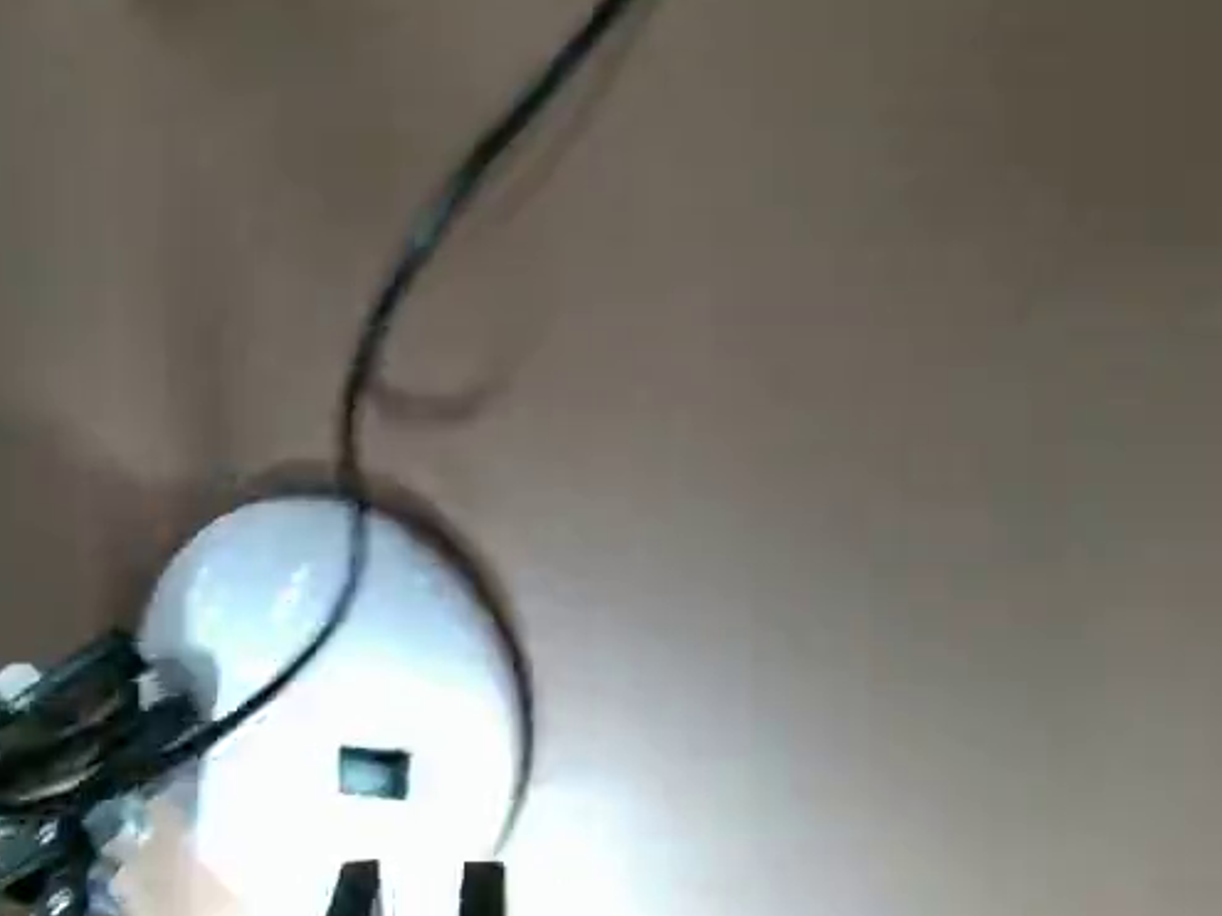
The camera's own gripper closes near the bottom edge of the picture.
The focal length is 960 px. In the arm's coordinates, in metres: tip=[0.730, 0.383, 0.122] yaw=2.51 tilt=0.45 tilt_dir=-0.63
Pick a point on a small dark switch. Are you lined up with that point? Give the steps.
Small dark switch: at (371, 771)
Where the gripper would land: (634, 722)
Gap right in the image: about -0.076 m
Gap up in the image: about -0.021 m
Image right, in the arm's axes = (cos(yaw), sin(yaw)) = (cos(2.51), sin(2.51)) = (-0.807, 0.590)
Image up, in the arm's axes = (-sin(yaw), cos(yaw)) = (-0.590, -0.807)
Move = gap right * image right + gap up * image up = -0.076 * (-0.807, 0.590) + (-0.021) * (-0.590, -0.807) = (0.074, -0.028) m
New position = tip + move = (0.730, 0.383) + (0.074, -0.028) = (0.804, 0.355) m
Distance to move = sqrt(0.074^2 + (-0.028)^2) = 0.079 m
Lined up (within 0.02 m)? 0.079 >= 0.02, so no
